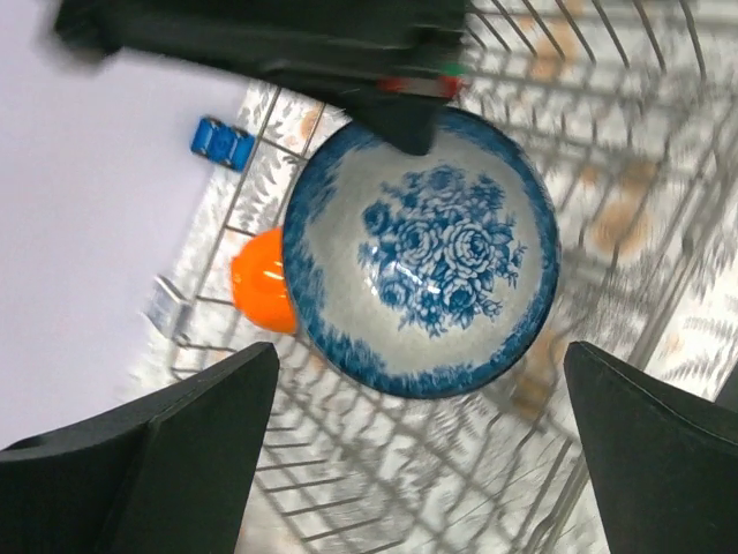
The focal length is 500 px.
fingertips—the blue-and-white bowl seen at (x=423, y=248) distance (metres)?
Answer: Roughly 0.100 m.
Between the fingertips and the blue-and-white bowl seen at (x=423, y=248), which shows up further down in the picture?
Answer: The fingertips.
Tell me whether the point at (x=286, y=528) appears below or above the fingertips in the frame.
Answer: Below.
